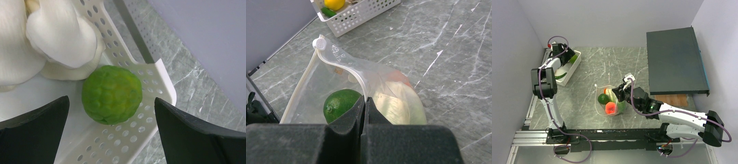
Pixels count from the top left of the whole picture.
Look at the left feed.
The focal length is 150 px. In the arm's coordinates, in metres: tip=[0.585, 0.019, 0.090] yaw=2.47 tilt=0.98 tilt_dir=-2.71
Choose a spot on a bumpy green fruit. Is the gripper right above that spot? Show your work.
Bumpy green fruit: pixel (112, 93)
Going straight down, the gripper lands at: (109, 99)
Gap right in the picture ≈ 0.002 m
Gap up in the picture ≈ 0.007 m
Picture right, in the arm's axes = (cos(yaw), sin(yaw)) = (cos(2.47), sin(2.47)) = (-0.783, 0.622)
Picture up, in the arm's axes = (-sin(yaw), cos(yaw)) = (-0.622, -0.783)
Move = gap right × picture right + gap up × picture up = 0.002 × (-0.783, 0.622) + 0.007 × (-0.622, -0.783) = (-0.006, -0.004) m
New position = tip + move = (0.585, 0.019) + (-0.006, -0.004) = (0.579, 0.015) m
Length of the move = √((-0.006)² + (-0.004)²) = 0.007 m
Lined up (within 0.02 m)? 0.007 < 0.02, so yes
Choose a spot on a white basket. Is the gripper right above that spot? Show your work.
White basket: pixel (143, 126)
Going straight down, the gripper lands at: (109, 99)
Gap right in the picture ≈ 0.038 m
Gap up in the picture ≈ -0.032 m
Picture right, in the arm's axes = (cos(yaw), sin(yaw)) = (cos(2.47), sin(2.47)) = (-0.783, 0.622)
Picture up, in the arm's axes = (-sin(yaw), cos(yaw)) = (-0.622, -0.783)
Move = gap right × picture right + gap up × picture up = 0.038 × (-0.783, 0.622) + (-0.032) × (-0.622, -0.783) = (-0.010, 0.049) m
New position = tip + move = (0.585, 0.019) + (-0.010, 0.049) = (0.575, 0.068) m
Length of the move = √((-0.010)² + 0.049²) = 0.050 m
Lined up (within 0.02 m)? 0.050 ≥ 0.02, so no
